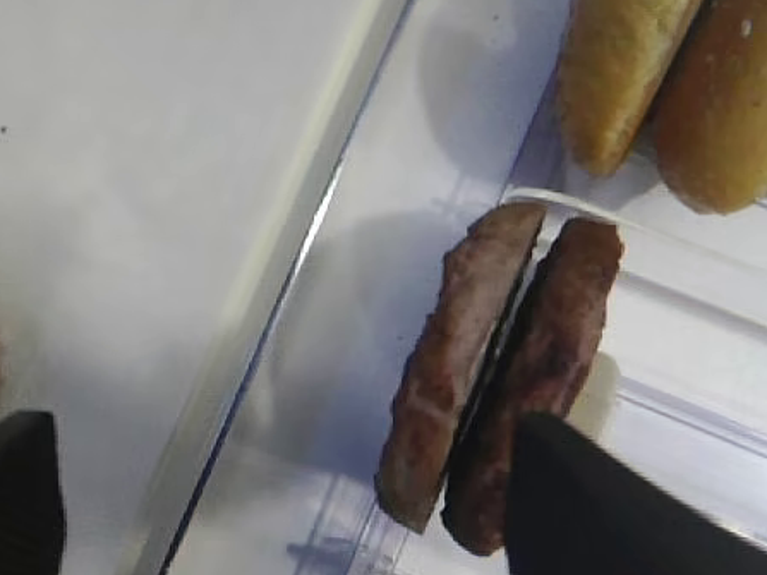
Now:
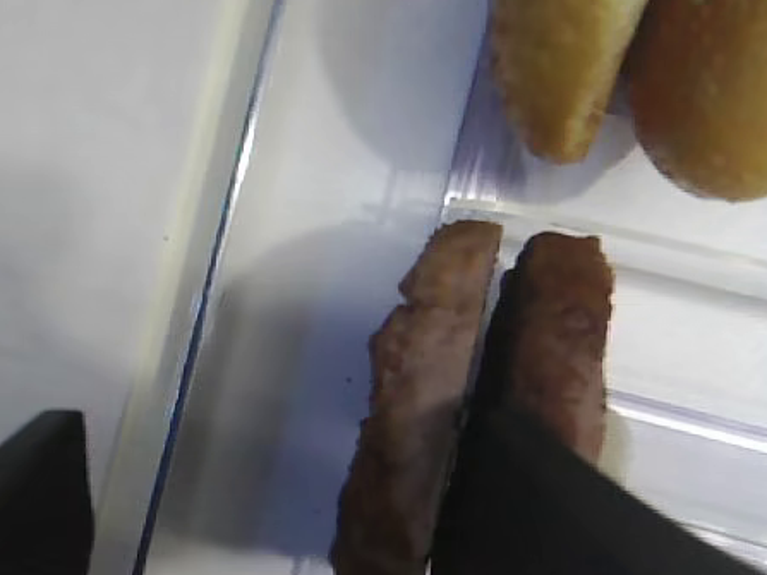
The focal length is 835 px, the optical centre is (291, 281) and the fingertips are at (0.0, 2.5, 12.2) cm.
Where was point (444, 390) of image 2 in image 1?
[494, 292]
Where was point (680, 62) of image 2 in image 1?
[691, 103]
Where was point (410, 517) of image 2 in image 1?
[457, 375]
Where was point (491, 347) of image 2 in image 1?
[530, 294]
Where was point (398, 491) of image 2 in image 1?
[451, 355]
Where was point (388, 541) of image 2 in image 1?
[437, 393]
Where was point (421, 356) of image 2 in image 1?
[480, 267]
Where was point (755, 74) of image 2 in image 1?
[741, 113]
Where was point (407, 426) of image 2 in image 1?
[465, 311]
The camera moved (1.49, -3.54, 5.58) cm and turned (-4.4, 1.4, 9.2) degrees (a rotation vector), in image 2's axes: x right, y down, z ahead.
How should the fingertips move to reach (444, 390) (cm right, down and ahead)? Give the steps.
Same point in image 1: (494, 292)
Lens distortion: small
Corrected for the turn = (494, 292) rotated by (4.4, -1.4, -9.2) degrees = (467, 197)
Disparity in y = 197 - 390 = -193 px
Pixels from centre = 197 - 281 = -84 px
Depth = (focal length * move down - pixels from centre * move ahead) / disparity = (835 * (-3.54) - (-84) * 5.58) / (-193) = (-2955.9 - (-468.72)) / (-193) = -2487.18 / (-193) = 12.9 cm
Right of the camera = (x - centre x) * depth / focal length = (444 - 291) * 12.9 / 835 = 2.4 cm
Down from the camera = (y - centre y) * depth / focal length = (390 - 281) * 12.9 / 835 = 1.7 cm
From the fingertips = (right, down, depth) - fingertips = (2.4, 1.7, 12.9) - (0.0, 2.5, 12.2) = (2.4, -0.8, 0.7) cm
Between the fingers? maybe
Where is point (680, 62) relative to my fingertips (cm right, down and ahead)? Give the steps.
Same point in image 1: (691, 103)
Lens distortion: small
Corrected for the turn = (691, 103) rotated by (4.4, -1.4, -9.2) degrees = (636, -24)
Disparity in y = -24 - 62 = -86 px
Pixels from centre = -24 - 281 = -305 px
Depth = (focal length * move down - pixels from centre * move ahead) / disparity = (835 * (-3.54) - (-305) * 5.58) / (-86) = (-2955.9 - (-1701.9)) / (-86) = -1254 / (-86) = 14.6 cm
Right of the camera = (x - centre x) * depth / focal length = (680 - 291) * 14.6 / 835 = 6.8 cm
Down from the camera = (y - centre y) * depth / focal length = (62 - 281) * 14.6 / 835 = -3.8 cm
From the fingertips = (right, down, depth) - fingertips = (6.8, -3.8, 14.6) - (0.0, 2.5, 12.2) = (6.8, -6.3, 2.4) cm
Between the fingers? no
